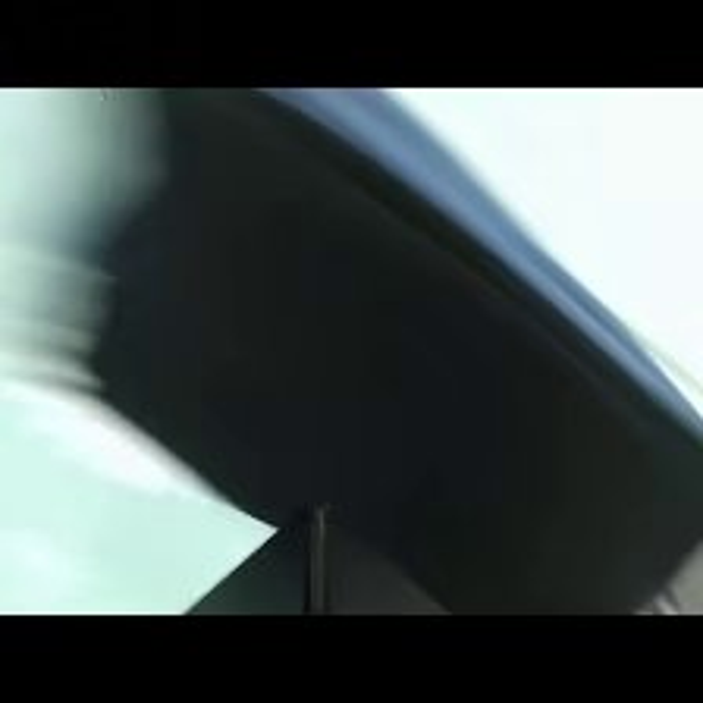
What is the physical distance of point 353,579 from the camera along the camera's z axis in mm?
149

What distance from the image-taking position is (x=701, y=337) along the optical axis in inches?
15.06

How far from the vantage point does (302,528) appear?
0.592 feet

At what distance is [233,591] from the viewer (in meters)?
0.14

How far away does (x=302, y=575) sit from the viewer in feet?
0.53

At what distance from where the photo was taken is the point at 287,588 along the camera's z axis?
0.15 meters

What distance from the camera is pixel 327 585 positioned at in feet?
0.52

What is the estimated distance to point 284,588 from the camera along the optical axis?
5.73 inches
